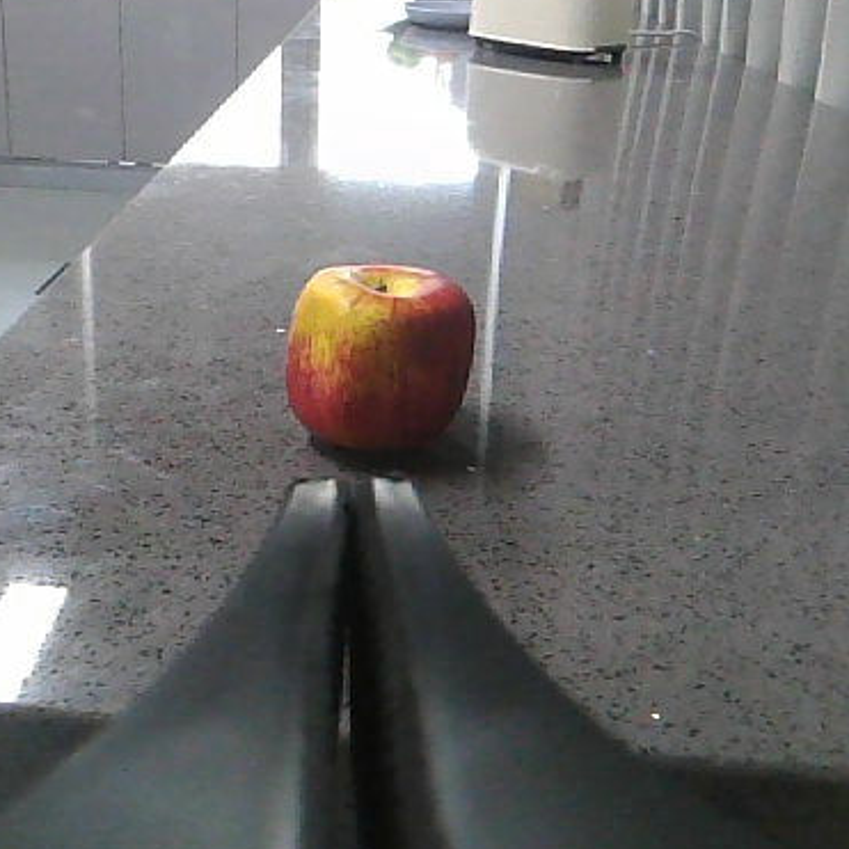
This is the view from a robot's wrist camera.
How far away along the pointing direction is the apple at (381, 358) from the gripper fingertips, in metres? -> Estimated 0.271 metres.
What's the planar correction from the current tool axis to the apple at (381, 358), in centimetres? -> Move the gripper 1.2 centimetres right and 10.5 centimetres down.
